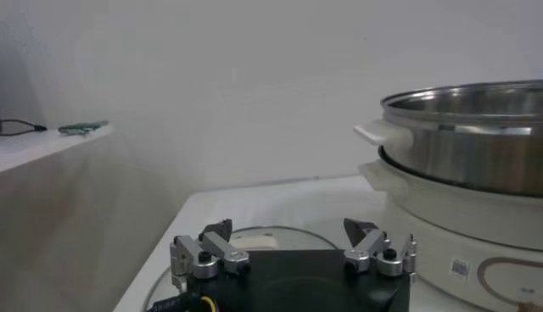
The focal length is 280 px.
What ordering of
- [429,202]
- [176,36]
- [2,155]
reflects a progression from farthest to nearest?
[176,36] > [2,155] > [429,202]

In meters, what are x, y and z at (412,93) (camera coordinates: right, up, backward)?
(0.223, 0.105, -0.447)

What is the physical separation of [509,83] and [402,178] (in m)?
0.272

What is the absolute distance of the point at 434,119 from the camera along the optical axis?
27.1cm

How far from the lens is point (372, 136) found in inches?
12.56

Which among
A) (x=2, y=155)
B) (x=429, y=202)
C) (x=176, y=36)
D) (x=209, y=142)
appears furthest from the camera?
(x=209, y=142)

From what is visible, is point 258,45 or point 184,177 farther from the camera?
point 184,177

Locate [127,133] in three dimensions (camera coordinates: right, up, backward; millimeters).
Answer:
(-365, 62, -690)

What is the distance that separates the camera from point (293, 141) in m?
0.690

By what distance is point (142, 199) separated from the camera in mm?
744

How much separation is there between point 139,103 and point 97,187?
26.4 cm

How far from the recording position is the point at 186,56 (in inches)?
24.89

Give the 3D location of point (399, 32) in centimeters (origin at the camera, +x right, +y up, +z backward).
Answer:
(27.6, 27.8, -61.0)

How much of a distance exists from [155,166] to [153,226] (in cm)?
17.9

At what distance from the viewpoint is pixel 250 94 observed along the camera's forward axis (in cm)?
65.7

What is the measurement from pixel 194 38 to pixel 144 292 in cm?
51.2

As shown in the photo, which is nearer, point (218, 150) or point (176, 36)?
point (176, 36)

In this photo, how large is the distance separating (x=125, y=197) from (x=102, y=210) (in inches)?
3.17

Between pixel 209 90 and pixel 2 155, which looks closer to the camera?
pixel 2 155

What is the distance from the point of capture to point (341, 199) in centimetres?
59.7

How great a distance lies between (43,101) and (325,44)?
68.6 cm

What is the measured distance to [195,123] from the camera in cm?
68.0

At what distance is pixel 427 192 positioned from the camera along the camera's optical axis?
300 mm
